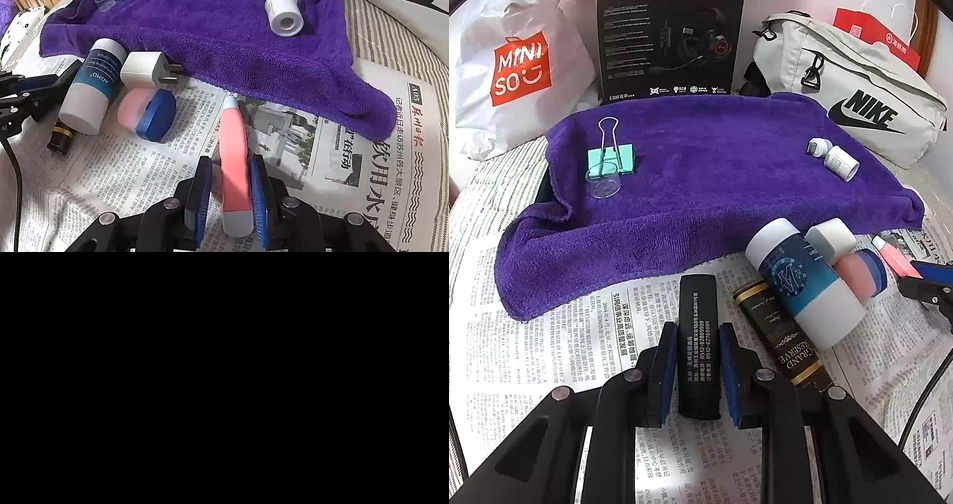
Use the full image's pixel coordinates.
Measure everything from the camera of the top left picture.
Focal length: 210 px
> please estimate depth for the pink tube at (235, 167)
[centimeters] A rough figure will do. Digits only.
11
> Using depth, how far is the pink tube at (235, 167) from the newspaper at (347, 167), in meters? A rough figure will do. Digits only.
0.07
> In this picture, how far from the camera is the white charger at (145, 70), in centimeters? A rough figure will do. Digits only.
14
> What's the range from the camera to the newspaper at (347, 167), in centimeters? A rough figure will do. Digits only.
12
